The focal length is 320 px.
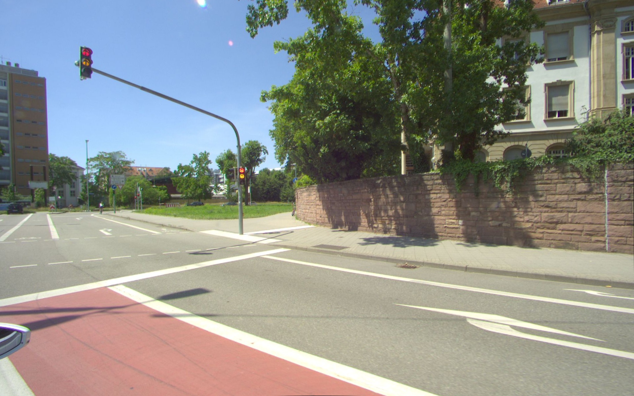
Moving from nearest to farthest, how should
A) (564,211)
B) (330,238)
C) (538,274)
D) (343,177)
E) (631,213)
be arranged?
(538,274) → (631,213) → (564,211) → (330,238) → (343,177)

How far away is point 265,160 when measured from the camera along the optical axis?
182ft

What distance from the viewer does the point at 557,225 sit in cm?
916

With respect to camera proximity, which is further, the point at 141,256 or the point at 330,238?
the point at 330,238

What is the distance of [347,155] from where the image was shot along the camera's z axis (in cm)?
1586

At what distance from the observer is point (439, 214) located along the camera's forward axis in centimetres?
1163

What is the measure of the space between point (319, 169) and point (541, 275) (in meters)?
10.8

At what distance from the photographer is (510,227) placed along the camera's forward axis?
995cm

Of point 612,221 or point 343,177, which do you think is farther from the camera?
point 343,177

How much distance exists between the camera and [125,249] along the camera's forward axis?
10837 mm

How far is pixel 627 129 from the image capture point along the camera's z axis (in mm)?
8550

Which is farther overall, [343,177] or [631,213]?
[343,177]

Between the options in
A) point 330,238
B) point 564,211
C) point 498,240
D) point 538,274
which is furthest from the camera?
point 330,238

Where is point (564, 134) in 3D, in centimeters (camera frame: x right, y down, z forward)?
(1943, -523, 2548)

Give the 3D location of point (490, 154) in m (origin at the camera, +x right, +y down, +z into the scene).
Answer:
(14.39, -3.98, 26.95)

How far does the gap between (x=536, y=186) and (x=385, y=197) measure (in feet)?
17.8

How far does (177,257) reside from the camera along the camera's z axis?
9322 mm

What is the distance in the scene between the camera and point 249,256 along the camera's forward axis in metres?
9.59

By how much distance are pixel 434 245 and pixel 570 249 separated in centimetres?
357

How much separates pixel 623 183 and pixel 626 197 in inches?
12.8

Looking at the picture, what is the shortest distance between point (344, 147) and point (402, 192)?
3.42 m

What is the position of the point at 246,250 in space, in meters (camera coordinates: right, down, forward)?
(-2.38, 1.49, 10.89)

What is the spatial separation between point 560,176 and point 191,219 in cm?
2373
